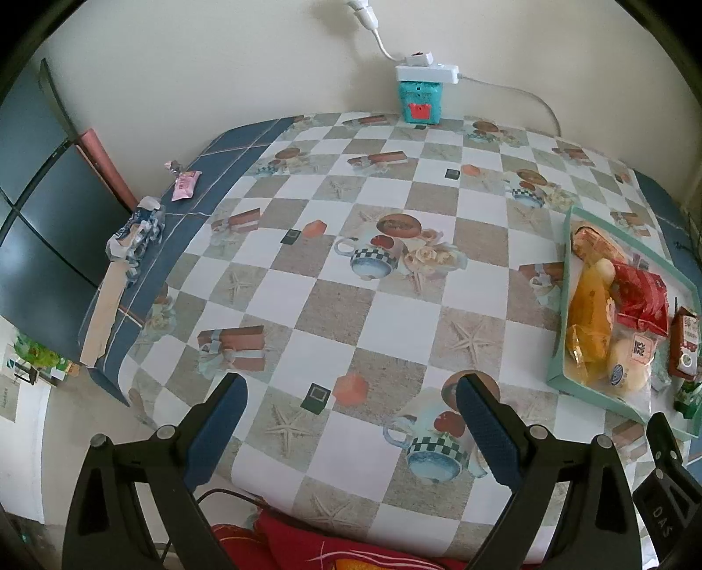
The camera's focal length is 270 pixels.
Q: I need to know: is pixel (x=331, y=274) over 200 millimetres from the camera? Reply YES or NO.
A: YES
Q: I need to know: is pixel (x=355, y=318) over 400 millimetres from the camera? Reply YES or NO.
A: NO
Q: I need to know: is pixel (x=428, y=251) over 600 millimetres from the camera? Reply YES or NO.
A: NO
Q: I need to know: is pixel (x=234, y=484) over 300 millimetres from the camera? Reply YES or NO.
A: NO
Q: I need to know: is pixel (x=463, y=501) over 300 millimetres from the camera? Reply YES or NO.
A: NO
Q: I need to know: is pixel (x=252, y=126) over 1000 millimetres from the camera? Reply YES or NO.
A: NO
